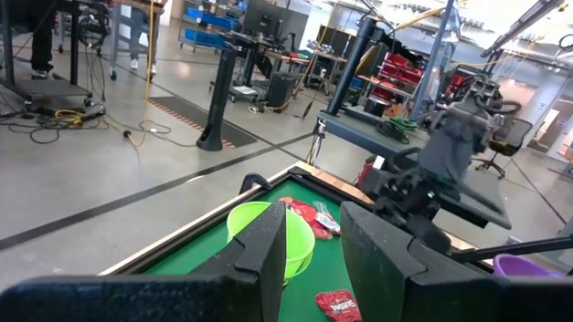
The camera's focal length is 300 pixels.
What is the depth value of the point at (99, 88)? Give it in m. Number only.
3.33
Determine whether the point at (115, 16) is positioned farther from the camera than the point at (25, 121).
Yes.
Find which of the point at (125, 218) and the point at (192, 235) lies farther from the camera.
point at (125, 218)
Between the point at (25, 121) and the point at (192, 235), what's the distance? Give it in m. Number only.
2.70
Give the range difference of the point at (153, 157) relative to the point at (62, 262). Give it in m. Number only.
1.11
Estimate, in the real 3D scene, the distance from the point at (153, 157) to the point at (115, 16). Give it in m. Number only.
2.35
